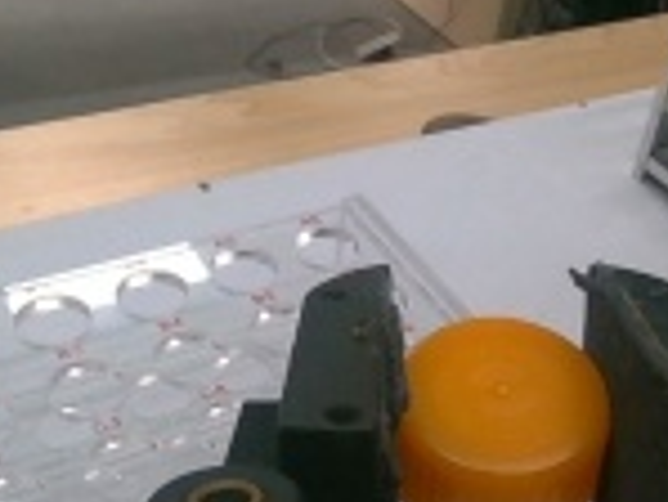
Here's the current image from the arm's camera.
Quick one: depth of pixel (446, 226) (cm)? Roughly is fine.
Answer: 39 centimeters
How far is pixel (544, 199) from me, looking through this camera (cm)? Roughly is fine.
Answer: 41 centimeters
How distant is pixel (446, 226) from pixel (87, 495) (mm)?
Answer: 229 millimeters
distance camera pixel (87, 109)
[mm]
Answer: 1739 millimeters
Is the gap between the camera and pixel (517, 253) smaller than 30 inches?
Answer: yes
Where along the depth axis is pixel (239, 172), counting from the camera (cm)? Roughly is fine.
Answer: 45 centimeters
